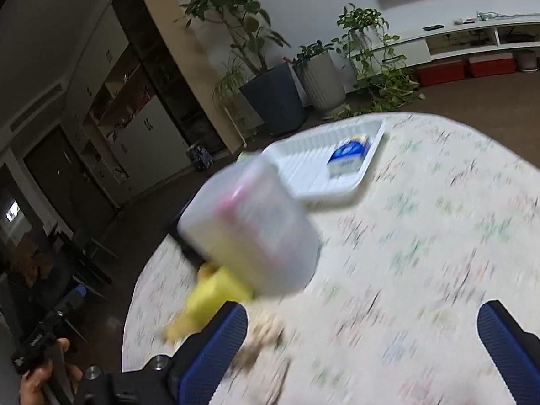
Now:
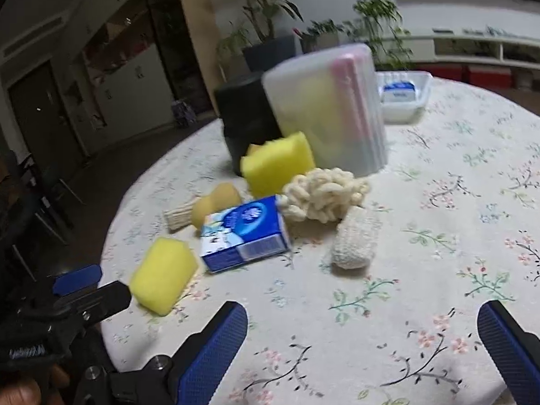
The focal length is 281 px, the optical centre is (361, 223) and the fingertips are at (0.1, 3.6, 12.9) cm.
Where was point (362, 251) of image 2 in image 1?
[263, 397]
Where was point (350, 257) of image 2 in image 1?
[253, 403]
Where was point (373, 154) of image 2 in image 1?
[290, 278]
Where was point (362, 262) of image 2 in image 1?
out of view
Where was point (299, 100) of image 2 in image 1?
[209, 240]
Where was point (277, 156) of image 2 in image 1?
[204, 300]
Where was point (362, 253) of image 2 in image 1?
[264, 398]
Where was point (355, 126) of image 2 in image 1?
[260, 262]
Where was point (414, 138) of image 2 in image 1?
[348, 231]
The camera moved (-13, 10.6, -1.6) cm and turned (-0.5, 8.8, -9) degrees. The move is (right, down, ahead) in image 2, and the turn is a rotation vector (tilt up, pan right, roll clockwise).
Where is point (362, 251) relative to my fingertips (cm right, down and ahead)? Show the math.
In image 1: (263, 397)
Lens distortion: too large to triangulate
Depth by eye ≈ 18.7 cm
Right of the camera = (x - centre x) × depth / focal length = (362 - 361) × 18.7 / 281 = 0.1 cm
Down from the camera = (y - centre y) × depth / focal length = (251 - 223) × 18.7 / 281 = 1.9 cm
Offset = (right, down, depth) - fingertips = (0.1, 1.9, 18.7) - (0.1, 3.6, 12.9) = (0.0, -1.7, 5.8) cm
Between the fingers? no
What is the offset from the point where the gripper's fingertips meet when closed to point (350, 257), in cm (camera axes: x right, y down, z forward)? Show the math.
In image 1: (253, 403)
Lens distortion: too large to triangulate
Depth by eye ≈ 18.5 cm
Right of the camera = (x - centre x) × depth / focal length = (350 - 361) × 18.5 / 281 = -0.7 cm
Down from the camera = (y - centre y) × depth / focal length = (257 - 223) × 18.5 / 281 = 2.2 cm
Offset = (right, down, depth) - fingertips = (-0.7, 2.2, 18.5) - (0.1, 3.6, 12.9) = (-0.8, -1.4, 5.6) cm
Between the fingers? no
